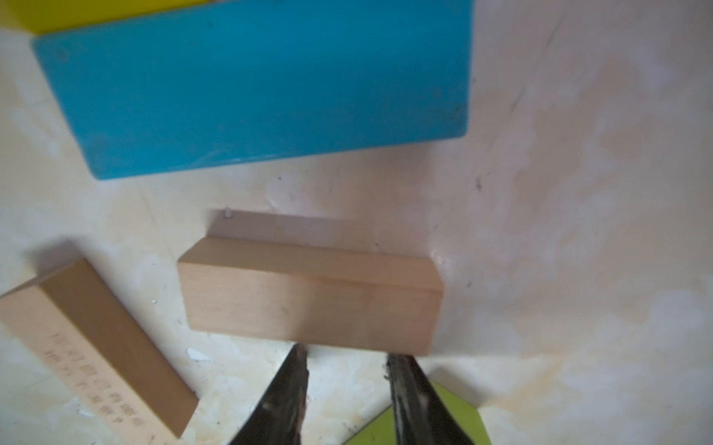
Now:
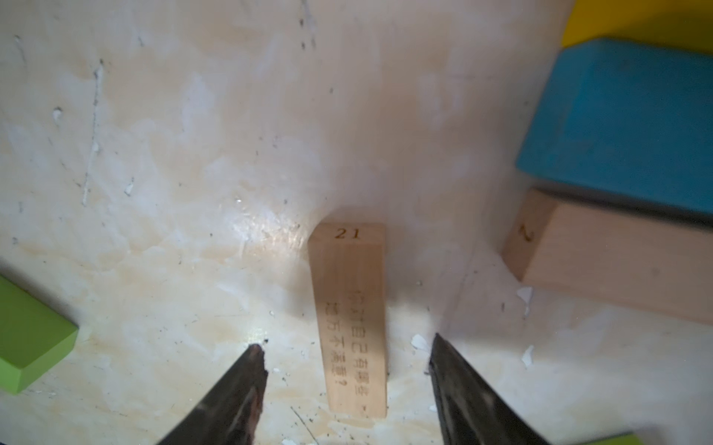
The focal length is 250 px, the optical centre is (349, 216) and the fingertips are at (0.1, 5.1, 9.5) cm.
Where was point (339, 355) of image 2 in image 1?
[93, 396]
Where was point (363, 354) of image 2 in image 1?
[110, 389]
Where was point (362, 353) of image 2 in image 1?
[108, 388]
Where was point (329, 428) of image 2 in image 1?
out of view
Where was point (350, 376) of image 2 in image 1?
[119, 412]
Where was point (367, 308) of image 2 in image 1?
[76, 347]
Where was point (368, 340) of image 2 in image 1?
[103, 375]
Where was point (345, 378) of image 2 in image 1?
[116, 415]
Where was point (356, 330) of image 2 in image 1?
[86, 369]
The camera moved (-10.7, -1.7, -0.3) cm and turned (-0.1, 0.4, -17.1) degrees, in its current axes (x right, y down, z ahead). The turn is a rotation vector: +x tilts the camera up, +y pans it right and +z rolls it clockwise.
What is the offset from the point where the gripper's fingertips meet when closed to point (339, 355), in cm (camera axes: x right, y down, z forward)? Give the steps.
Same point in image 1: (93, 396)
Lens distortion: small
Without the rotation = (93, 396) rotated by (0.1, -0.4, 17.1) degrees = (48, 313)
Disparity in x = 48 - 339 = -291 px
Pixels from centre = 48 - 349 = -301 px
Depth = (focal length * move right - pixels from centre * move ahead) / disparity = (250 * (-10.7) - (-301) * (-0.3)) / (-291) = (-2675 - 90.3) / (-291) = -2765.3 / (-291) = 9.5 cm
Right of the camera ~ -0.4 cm
Down from the camera ~ 4.9 cm
Offset = (right, down, depth) - fingertips = (-0.4, 4.9, 9.5) - (0.1, 5.1, 9.5) = (-0.5, -0.2, 0.0) cm
Between the fingers? yes
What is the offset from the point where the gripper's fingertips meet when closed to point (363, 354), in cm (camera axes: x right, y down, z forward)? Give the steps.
Same point in image 1: (110, 389)
Lens distortion: small
Without the rotation = (110, 389) rotated by (0.1, -0.4, 17.1) degrees = (66, 311)
Disparity in x = 66 - 363 = -297 px
Pixels from centre = 66 - 349 = -283 px
Depth = (focal length * move right - pixels from centre * move ahead) / disparity = (250 * (-10.7) - (-283) * (-0.3)) / (-297) = (-2675 - 84.9) / (-297) = -2759.9 / (-297) = 9.3 cm
Right of the camera ~ 0.5 cm
Down from the camera ~ 4.8 cm
Offset = (right, down, depth) - fingertips = (0.5, 4.8, 9.3) - (0.1, 5.1, 9.5) = (0.4, -0.3, -0.2) cm
Between the fingers? yes
